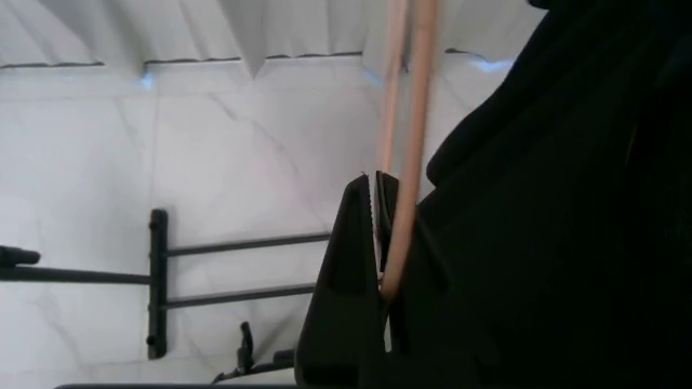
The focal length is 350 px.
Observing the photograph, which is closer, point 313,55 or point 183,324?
point 183,324

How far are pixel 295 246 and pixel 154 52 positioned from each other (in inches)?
30.63

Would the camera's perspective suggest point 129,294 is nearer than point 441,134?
Yes

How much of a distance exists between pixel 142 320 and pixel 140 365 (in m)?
0.119

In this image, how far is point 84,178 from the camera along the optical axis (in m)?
1.067

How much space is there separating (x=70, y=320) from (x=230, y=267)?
458mm

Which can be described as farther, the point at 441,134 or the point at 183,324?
the point at 441,134

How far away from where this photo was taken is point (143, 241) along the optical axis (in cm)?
103.7

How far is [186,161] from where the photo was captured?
110.5cm

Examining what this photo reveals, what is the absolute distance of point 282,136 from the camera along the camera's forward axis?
3.729 feet

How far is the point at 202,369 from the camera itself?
963mm

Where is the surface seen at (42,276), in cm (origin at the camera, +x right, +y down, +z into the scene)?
(-51.9, 13.9, 59.8)

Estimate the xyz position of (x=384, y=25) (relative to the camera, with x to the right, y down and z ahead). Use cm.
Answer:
(11.1, -46.8, 96.1)

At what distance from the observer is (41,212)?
1.034 metres

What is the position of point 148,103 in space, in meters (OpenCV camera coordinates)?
(-0.639, -0.303, 1.142)

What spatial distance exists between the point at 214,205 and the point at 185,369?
46.4cm

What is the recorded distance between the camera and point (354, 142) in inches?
44.98

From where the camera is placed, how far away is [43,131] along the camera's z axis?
3.583 feet

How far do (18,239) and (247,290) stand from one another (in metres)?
0.682

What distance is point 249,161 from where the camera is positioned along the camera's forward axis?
1113 mm

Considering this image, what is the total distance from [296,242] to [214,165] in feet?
1.178
